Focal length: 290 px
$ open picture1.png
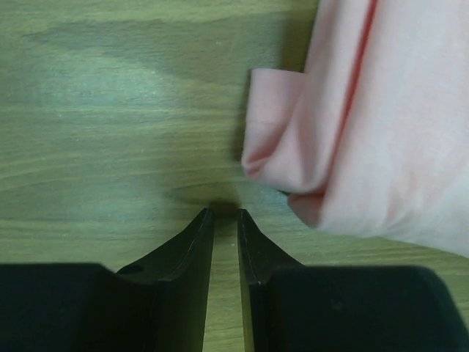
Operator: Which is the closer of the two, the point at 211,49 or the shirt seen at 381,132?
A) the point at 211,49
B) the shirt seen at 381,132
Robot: B
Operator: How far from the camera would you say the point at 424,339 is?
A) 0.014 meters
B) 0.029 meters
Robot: B
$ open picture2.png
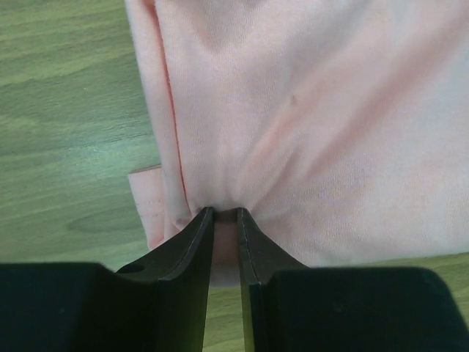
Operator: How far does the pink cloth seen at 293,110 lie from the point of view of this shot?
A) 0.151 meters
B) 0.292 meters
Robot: A
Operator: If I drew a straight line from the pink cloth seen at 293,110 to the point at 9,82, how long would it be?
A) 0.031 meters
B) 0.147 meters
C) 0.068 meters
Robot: B
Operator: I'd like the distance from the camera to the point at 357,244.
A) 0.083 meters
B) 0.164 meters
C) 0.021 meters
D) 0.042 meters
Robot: B
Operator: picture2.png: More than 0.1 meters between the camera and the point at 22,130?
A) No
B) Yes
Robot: B
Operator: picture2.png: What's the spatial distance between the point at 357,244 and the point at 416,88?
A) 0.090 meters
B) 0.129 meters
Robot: A
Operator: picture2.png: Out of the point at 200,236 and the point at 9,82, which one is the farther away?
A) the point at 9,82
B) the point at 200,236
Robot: A
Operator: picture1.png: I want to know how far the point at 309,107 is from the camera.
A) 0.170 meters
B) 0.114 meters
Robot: B
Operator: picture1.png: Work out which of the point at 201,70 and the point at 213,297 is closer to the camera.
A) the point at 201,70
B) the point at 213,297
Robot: A
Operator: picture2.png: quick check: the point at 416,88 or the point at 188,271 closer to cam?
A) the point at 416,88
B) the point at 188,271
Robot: B
